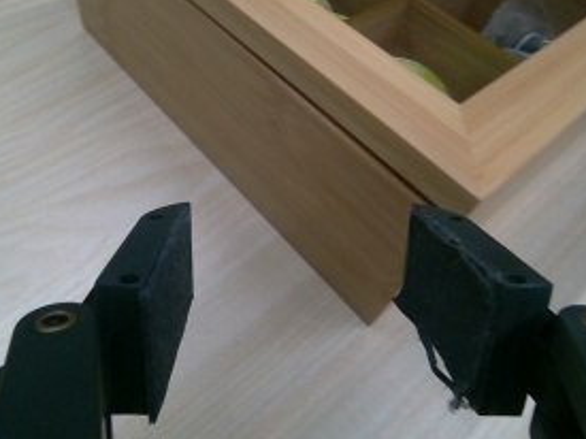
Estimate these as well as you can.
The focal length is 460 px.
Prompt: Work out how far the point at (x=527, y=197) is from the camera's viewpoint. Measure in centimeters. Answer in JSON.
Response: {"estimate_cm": 23.9}

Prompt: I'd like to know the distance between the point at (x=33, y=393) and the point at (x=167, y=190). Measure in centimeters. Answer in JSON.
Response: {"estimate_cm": 15.9}

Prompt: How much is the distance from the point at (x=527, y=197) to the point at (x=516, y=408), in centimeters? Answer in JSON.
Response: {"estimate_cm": 18.5}

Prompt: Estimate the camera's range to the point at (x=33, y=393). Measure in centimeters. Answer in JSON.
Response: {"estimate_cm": 5.3}

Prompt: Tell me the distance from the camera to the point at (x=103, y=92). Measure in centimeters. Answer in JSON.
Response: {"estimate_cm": 23.3}

